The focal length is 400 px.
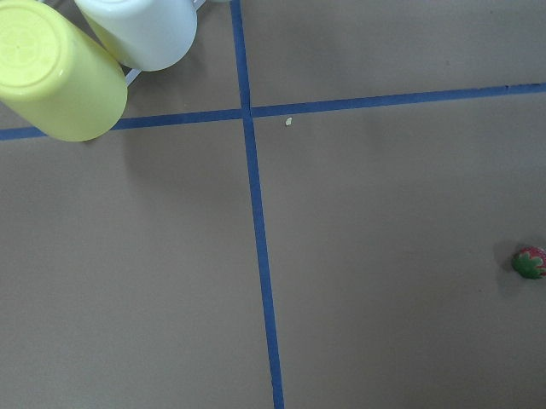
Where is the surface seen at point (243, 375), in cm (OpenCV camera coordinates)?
(-2.8, 15.9, 37.5)

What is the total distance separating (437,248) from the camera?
39.3cm

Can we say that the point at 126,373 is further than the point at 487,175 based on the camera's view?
No

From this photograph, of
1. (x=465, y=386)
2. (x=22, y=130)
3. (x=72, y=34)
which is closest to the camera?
(x=72, y=34)

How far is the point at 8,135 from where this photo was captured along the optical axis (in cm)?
35.6

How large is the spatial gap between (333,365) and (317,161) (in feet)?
0.647

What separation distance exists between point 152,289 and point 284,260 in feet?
0.413

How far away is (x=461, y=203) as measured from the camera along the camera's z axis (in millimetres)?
395

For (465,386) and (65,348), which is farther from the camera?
(465,386)

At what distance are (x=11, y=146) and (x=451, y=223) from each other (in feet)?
1.383

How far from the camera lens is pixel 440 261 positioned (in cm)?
39.3

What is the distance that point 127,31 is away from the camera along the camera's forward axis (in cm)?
24.0

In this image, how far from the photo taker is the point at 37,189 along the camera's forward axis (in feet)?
1.179

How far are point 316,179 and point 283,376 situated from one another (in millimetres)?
191

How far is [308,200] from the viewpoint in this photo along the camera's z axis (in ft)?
1.252

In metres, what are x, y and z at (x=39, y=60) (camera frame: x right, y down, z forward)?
(-0.123, -0.077, 0.208)

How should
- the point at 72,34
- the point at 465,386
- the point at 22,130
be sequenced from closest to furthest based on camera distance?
1. the point at 72,34
2. the point at 22,130
3. the point at 465,386

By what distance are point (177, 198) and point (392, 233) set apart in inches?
8.28

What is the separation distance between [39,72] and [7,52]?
19 millimetres

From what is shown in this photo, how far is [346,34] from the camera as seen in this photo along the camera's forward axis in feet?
1.268

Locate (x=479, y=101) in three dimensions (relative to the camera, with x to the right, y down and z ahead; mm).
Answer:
(206, -106, 398)

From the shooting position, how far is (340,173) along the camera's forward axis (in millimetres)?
385
